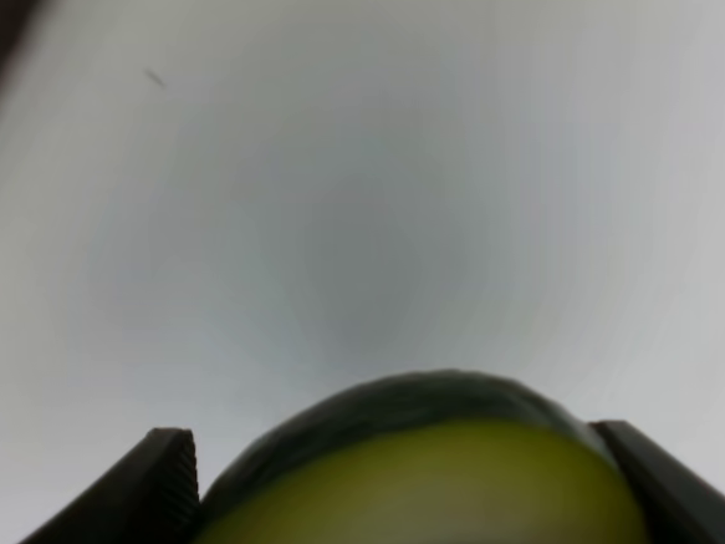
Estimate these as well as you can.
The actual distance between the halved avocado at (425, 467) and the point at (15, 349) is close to 5 inches.
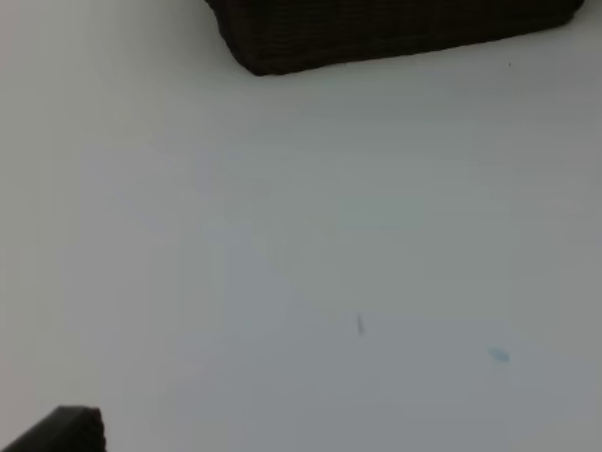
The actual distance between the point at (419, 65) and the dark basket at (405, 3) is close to 2 inches.
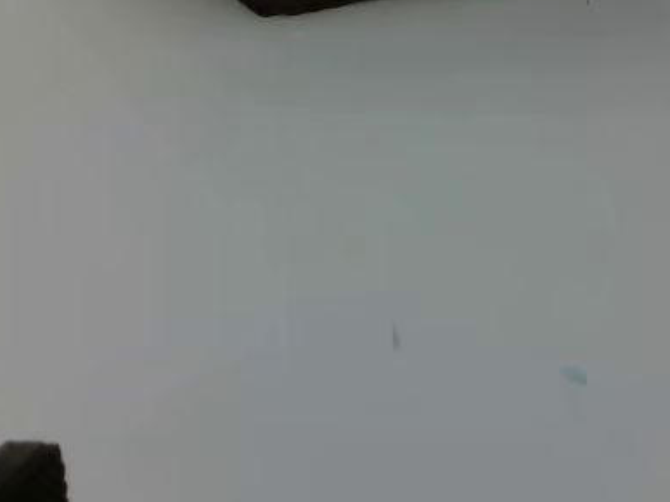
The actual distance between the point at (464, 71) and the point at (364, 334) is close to 6 inches.
